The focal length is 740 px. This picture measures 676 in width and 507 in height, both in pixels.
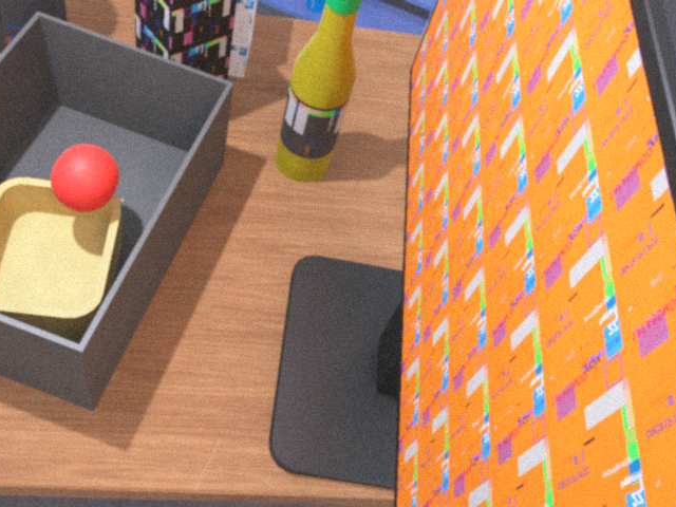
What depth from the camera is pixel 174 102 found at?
728mm

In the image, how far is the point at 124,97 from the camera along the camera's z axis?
74.3 cm

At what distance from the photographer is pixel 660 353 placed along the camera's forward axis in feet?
0.765

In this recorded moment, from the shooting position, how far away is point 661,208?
24.8 cm

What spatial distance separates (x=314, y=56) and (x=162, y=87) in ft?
0.520

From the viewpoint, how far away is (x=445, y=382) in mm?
442

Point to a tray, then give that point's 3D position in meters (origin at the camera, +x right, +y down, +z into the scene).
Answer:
[43,259], at (-0.275, 0.005, 0.676)

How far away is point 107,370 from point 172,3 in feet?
1.070

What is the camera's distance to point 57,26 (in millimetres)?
691

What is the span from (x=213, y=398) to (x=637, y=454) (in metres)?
0.463

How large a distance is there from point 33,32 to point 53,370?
0.330 m

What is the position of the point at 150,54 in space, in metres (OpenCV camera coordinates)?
(-0.177, -0.188, 0.688)

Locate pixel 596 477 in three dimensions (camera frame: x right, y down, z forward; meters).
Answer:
(0.088, 0.077, 0.256)

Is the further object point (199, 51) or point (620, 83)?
point (199, 51)

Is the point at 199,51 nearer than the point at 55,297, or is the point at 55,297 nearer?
the point at 55,297

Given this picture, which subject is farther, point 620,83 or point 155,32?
point 155,32

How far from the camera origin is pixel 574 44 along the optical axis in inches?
13.58

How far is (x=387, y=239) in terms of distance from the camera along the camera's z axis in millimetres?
780

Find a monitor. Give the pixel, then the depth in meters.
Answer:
[532, 284], 0.340 meters
